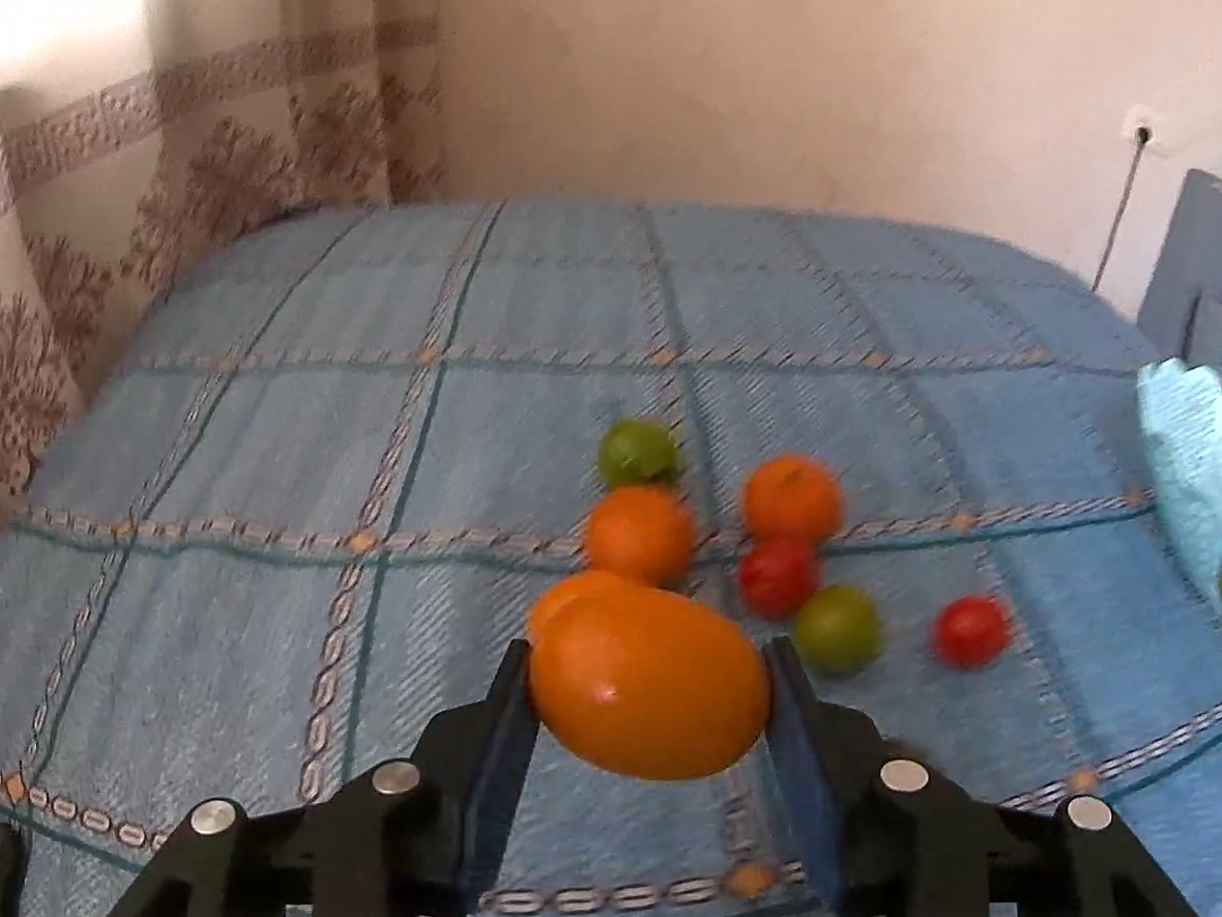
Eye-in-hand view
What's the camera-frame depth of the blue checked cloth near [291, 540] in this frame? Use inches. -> 8.8in, roughly.
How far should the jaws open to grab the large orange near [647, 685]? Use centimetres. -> About 4.4cm.
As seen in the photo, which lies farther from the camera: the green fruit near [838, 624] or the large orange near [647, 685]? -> My answer is the green fruit.
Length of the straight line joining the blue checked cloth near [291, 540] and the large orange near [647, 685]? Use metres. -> It's about 0.188m.
